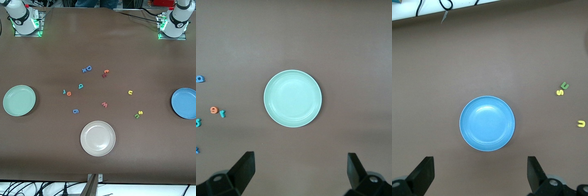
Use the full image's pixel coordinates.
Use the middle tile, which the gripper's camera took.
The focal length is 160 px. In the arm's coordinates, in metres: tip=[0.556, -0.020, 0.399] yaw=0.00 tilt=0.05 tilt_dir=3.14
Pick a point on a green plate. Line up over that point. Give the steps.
Green plate: at (292, 98)
Spot straight below the gripper: (314, 102)
Gap right in the picture ≈ -0.076 m
Gap up in the picture ≈ 0.014 m
Picture right, in the arm's axes = (cos(yaw), sin(yaw)) = (cos(0.00), sin(0.00)) = (1.000, 0.000)
Picture up, in the arm's axes = (-sin(yaw), cos(yaw)) = (0.000, 1.000)
Move = gap right × picture right + gap up × picture up = -0.076 × (1.000, 0.000) + 0.014 × (0.000, 1.000) = (-0.076, 0.014) m
Target = tip + move = (0.556, -0.020) + (-0.076, 0.014) = (0.480, -0.006) m
Distance to move = √((-0.076)² + 0.014²) = 0.077 m
Lined up before the move (within 0.02 m)? 0.077 ≥ 0.02, so no
